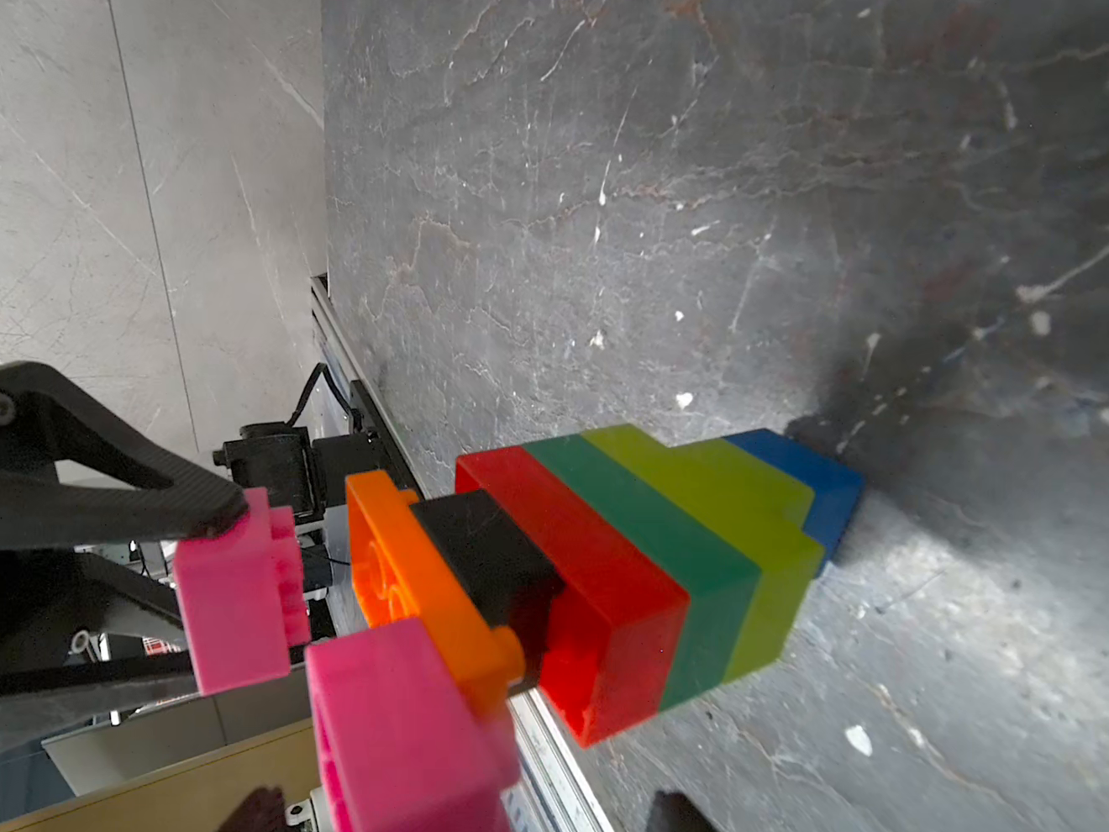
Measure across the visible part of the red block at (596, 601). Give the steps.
Real span ≈ 6.9 cm
Opposite edges: (535, 459), (647, 718)
Span in the image = sqrt((647 - 535)^2 + (718 - 459)^2) = 282 px
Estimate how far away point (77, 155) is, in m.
0.568
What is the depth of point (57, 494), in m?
0.116
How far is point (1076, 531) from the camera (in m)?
0.118
